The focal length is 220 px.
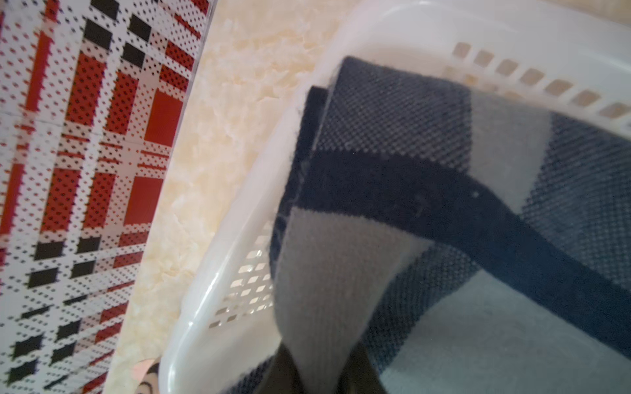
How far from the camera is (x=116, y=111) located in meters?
0.269

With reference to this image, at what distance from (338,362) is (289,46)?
260mm

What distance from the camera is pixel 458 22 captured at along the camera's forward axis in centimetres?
9.3

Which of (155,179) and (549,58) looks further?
(155,179)

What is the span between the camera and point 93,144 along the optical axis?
10.15 inches

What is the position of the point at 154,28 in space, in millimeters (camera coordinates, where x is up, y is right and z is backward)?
(196, -205, -277)

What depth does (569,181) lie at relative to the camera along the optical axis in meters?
0.085

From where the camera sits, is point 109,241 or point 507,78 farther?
point 109,241

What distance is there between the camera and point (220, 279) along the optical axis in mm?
137

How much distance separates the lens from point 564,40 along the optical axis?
0.080 metres

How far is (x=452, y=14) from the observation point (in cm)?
9.3

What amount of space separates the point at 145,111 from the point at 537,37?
0.384 metres

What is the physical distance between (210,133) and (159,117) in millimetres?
116

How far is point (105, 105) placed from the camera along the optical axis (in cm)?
25.7

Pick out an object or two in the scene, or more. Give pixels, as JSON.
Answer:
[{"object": "scarf", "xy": [409, 171]}]

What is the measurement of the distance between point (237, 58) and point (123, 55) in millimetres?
135

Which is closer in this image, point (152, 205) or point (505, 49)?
point (505, 49)

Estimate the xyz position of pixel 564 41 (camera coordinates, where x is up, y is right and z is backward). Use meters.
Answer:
(0.053, 0.091, -0.081)
